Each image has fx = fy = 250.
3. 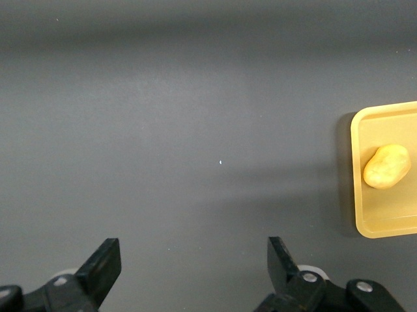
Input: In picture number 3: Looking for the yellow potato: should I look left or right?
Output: Right.
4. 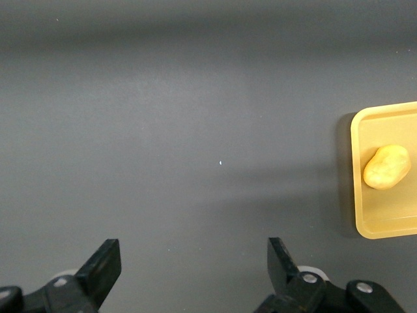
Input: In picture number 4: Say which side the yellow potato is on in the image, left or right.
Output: Right.
